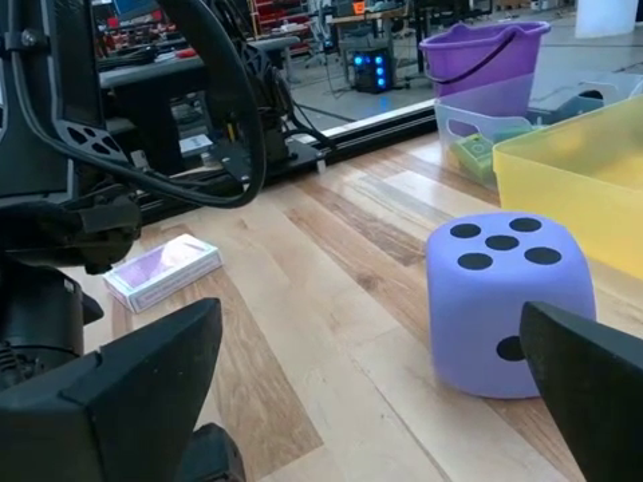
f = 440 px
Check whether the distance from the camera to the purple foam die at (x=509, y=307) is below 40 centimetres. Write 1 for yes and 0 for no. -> 1
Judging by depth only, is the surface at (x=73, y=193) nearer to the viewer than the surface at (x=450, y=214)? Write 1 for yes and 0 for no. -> 1
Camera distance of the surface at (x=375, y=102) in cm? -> 471.3
